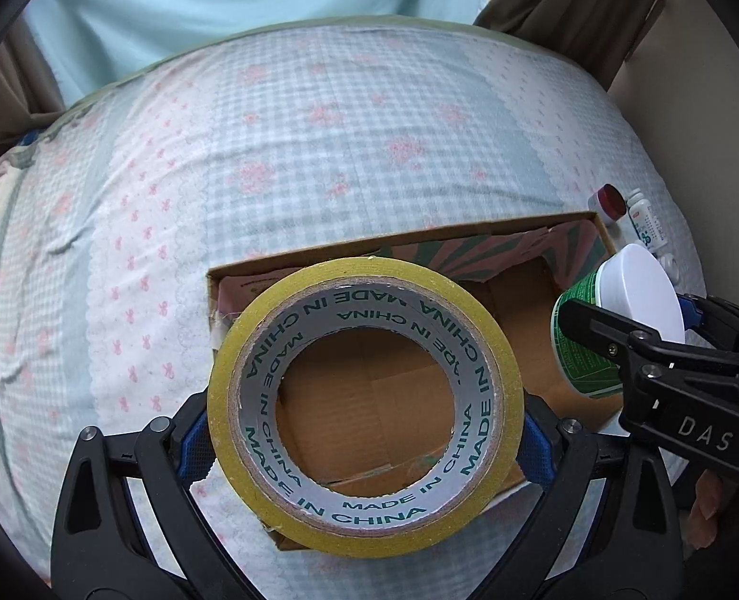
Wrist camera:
the surface at x=277, y=358 observed depth = 94mm
the surface at x=160, y=299 distance from lens = 235mm
sensor-to-surface at x=370, y=301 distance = 95mm
distance between the surface at x=209, y=408 and the surface at x=277, y=358 = 29mm
extra depth of the surface at x=506, y=173 over the surface at x=194, y=441 = 239mm
depth of the surface at x=142, y=201 = 255mm
the surface at x=209, y=408 depth value = 76mm
